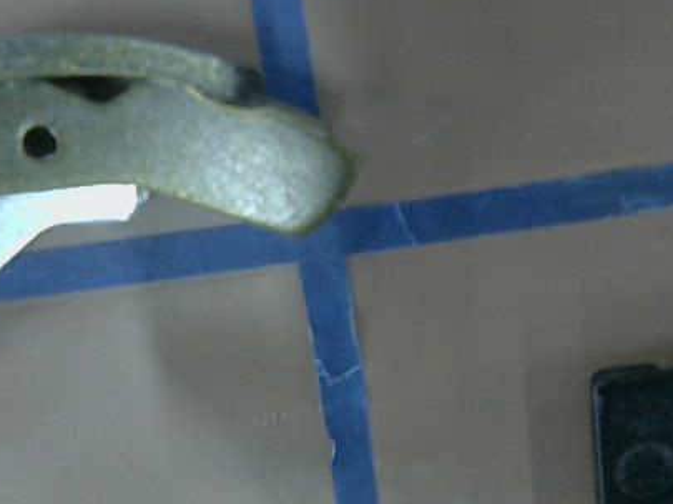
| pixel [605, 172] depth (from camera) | 16.2 cm. |
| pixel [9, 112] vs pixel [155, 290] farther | Pixel [155, 290]. |
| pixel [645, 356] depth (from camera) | 17.0 cm. |
